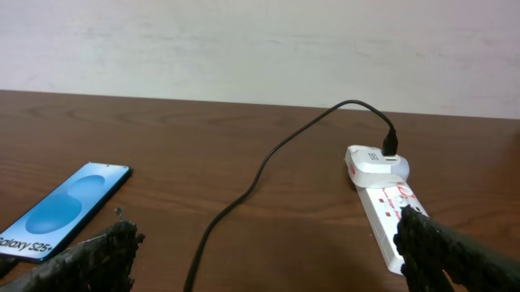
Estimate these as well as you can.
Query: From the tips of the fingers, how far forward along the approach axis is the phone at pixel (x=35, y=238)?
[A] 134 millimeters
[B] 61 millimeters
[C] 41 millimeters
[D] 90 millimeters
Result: A
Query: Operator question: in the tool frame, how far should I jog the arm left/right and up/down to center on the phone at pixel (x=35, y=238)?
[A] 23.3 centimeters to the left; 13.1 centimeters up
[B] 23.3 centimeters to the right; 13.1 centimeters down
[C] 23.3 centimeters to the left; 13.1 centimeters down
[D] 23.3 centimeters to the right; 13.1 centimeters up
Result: C
